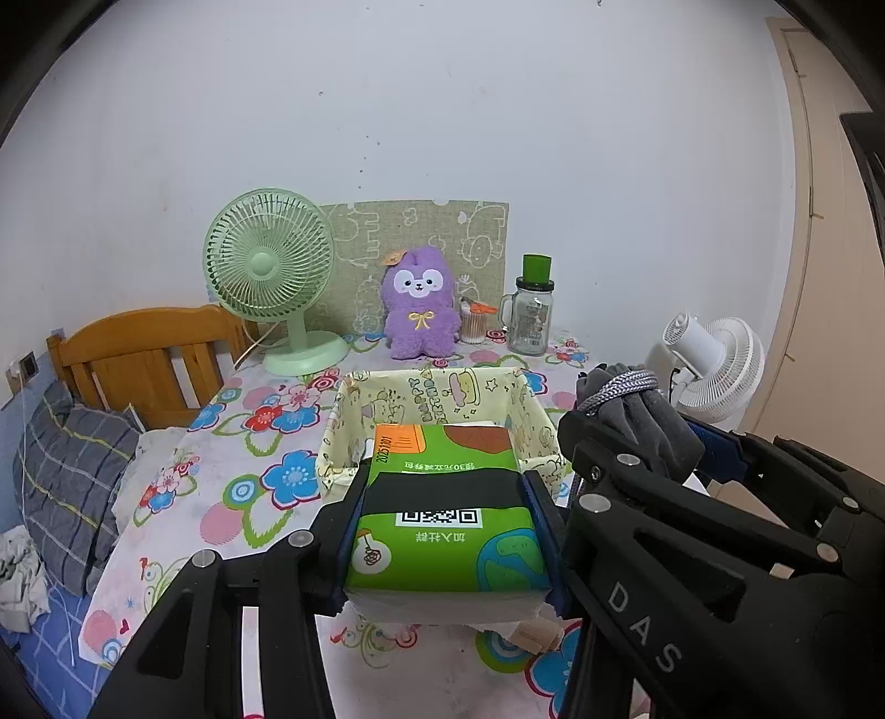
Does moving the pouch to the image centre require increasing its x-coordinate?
no
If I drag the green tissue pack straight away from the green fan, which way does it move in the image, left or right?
right
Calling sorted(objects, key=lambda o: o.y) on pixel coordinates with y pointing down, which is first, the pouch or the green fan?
the green fan
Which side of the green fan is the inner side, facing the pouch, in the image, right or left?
right
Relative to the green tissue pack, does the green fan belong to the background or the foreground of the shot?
the background
